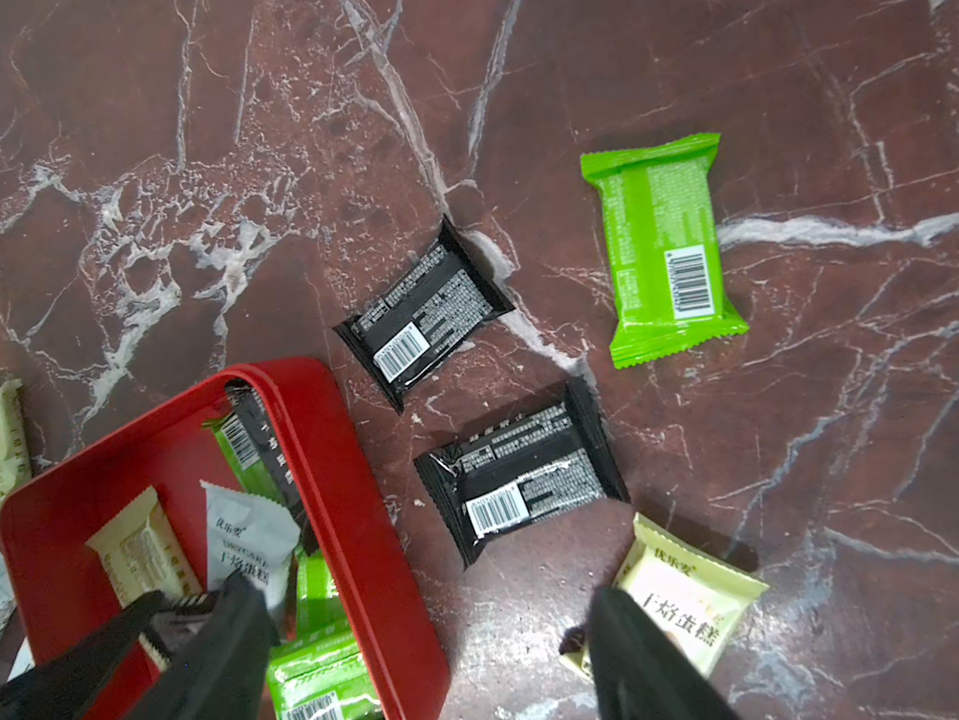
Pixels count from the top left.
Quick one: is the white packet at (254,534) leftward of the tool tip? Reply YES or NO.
YES
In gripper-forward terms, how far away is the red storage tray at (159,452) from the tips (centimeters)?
17.9 centimeters
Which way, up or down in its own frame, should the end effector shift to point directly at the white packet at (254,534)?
Down
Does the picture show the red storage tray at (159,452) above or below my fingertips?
Above
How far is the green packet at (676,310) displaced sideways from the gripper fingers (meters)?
Right by 0.102 meters
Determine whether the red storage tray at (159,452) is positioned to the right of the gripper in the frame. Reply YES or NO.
NO
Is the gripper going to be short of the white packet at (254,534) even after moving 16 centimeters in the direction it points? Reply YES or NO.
NO
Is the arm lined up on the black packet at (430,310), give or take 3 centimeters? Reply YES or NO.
YES
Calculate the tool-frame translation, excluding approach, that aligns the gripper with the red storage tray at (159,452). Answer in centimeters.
Left by 16.3 centimeters, down by 11.4 centimeters
